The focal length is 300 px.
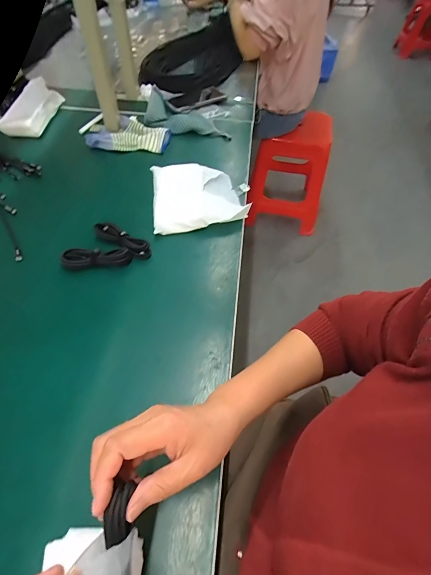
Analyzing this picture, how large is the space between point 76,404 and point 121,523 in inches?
10.76

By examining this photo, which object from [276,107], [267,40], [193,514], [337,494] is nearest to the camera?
[337,494]

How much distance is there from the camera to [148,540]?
0.989 feet

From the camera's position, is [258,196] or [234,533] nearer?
[234,533]

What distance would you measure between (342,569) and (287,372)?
16.2 cm

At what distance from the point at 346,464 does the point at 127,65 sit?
92.4cm

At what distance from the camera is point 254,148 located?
4.337 ft

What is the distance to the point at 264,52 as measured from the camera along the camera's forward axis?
959mm

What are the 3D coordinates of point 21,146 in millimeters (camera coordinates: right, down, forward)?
(-445, -324, 687)

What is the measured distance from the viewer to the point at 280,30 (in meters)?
0.85

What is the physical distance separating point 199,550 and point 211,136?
0.75 m

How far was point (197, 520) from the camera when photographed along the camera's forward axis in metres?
0.31

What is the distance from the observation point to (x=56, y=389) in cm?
45.8

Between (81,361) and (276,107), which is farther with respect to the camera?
(276,107)

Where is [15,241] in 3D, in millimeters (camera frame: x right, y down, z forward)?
(-344, -80, 520)

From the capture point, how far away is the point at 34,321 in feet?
1.56

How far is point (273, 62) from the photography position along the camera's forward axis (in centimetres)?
98.7

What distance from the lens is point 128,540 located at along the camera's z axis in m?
0.24

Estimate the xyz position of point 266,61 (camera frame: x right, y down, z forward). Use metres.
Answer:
(0.171, -0.757, 1.000)

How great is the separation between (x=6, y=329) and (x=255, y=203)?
1.26 metres

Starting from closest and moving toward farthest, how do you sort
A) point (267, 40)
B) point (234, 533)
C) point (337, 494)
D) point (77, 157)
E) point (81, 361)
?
point (337, 494), point (234, 533), point (81, 361), point (77, 157), point (267, 40)

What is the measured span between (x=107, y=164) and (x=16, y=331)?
379 mm

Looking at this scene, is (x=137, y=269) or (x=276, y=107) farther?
(x=276, y=107)
